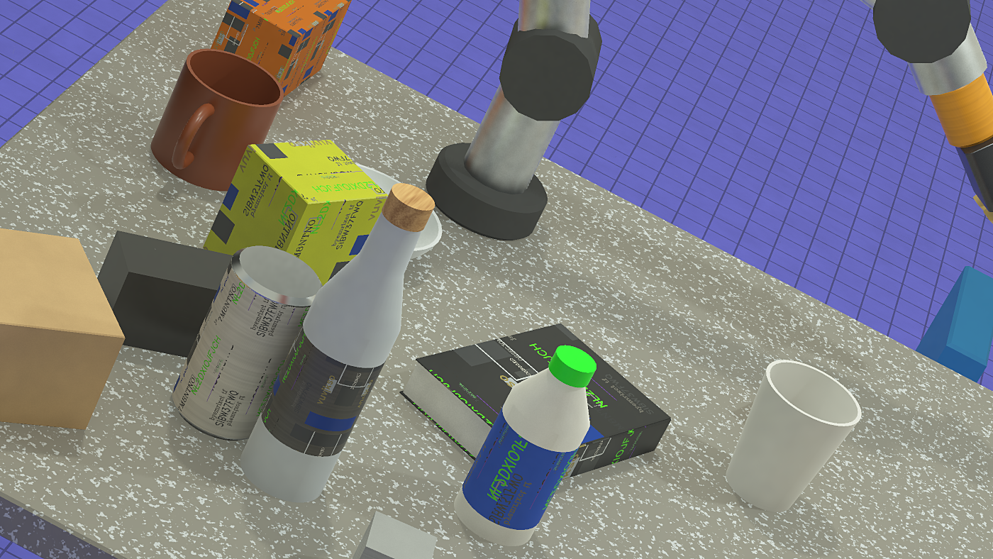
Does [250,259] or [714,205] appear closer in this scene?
[250,259]

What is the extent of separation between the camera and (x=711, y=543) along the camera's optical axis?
2.107m

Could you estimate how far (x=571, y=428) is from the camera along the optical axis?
76.68 inches

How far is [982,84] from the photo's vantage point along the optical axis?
228.8cm

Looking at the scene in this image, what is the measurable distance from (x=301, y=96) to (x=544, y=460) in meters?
0.592

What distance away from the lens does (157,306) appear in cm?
198.8

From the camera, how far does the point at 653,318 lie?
2.369 meters

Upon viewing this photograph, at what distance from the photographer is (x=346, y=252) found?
7.043 feet

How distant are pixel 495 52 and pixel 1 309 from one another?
100.35 inches

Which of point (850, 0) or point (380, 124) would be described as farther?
point (850, 0)

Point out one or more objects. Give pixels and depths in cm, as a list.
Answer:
- mug (215, 117): 220.4 cm
- can (244, 341): 191.0 cm

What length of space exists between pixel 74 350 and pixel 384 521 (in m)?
0.229

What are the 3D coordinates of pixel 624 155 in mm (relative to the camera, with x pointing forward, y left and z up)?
(4211, -187, 181)

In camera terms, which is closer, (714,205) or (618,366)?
(618,366)

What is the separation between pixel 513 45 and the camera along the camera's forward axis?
229.2 centimetres

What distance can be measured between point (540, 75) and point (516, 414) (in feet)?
1.417

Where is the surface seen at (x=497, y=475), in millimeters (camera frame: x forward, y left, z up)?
(1966, -1, -134)

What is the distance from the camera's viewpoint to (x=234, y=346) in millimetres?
1913
